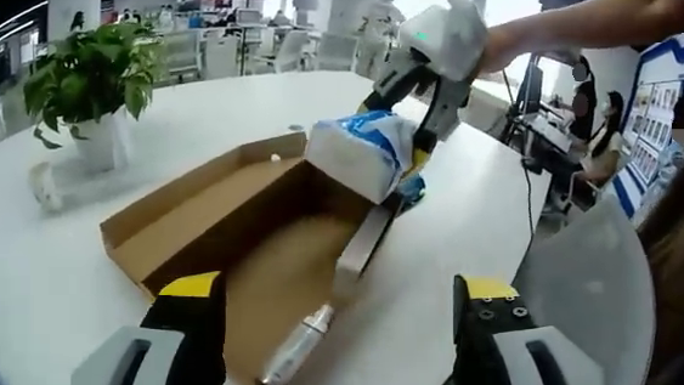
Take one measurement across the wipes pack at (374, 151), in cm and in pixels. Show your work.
True span ≈ 9.2 cm
Edges: (322, 120), (406, 170)
Apparent span = √((406 − 322)² + (170 − 120)²) = 98 px
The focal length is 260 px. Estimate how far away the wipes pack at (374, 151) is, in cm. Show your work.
Depth = focal length × true span ÷ apparent span = 260 × 9.2 ÷ 98 = 24.4 cm
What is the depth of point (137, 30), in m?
0.357
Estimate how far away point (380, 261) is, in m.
0.344
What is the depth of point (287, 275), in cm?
30.0
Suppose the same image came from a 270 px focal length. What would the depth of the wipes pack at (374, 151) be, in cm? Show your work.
Depth = focal length × true span ÷ apparent span = 270 × 9.2 ÷ 98 = 25.3 cm
